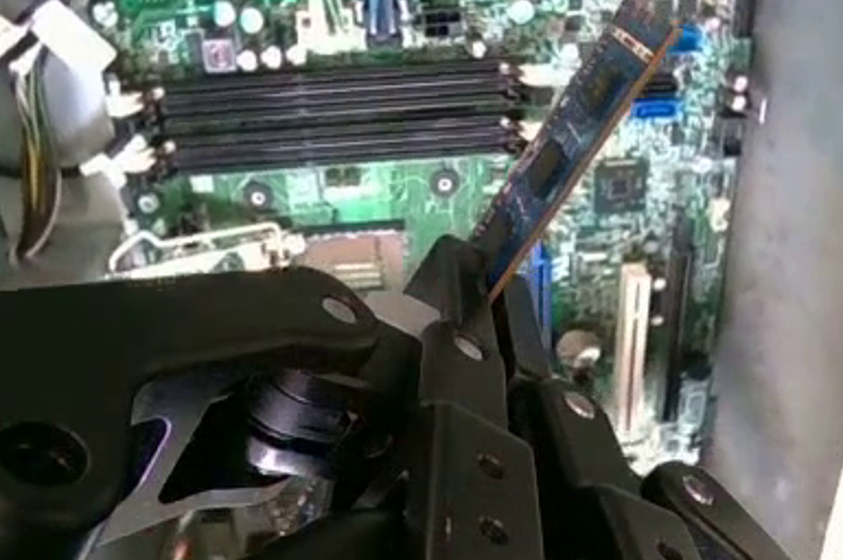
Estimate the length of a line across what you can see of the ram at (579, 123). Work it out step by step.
Real size ≈ 4.9 cm
Endpoints: (486, 260), (656, 13)
Size in the image = √((656 − 486)² + (260 − 13)²) = 300 px
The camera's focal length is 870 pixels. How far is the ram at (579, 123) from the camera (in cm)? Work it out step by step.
Distance = focal length × real size / size in the image = 870 × 4.9 / 300 = 14.2 cm
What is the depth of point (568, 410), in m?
0.124
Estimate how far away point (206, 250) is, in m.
0.346
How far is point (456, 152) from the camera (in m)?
0.338
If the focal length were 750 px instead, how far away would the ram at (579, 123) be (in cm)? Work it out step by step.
Distance = focal length × real size / size in the image = 750 × 4.9 / 300 = 12.3 cm
